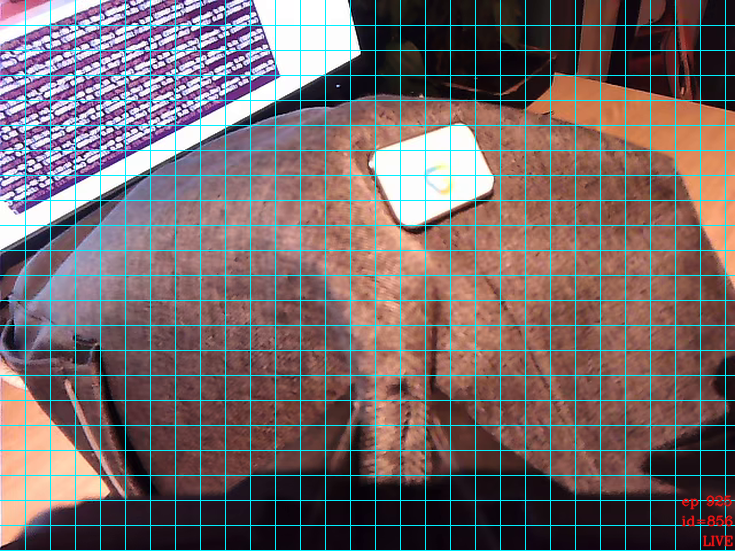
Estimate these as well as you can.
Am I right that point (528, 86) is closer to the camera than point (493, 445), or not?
No
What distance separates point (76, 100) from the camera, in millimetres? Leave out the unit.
432
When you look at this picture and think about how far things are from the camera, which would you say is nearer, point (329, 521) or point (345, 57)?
point (329, 521)
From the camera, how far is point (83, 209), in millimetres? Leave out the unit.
469
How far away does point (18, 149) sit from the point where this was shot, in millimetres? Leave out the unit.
420
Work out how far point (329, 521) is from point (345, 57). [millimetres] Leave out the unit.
568
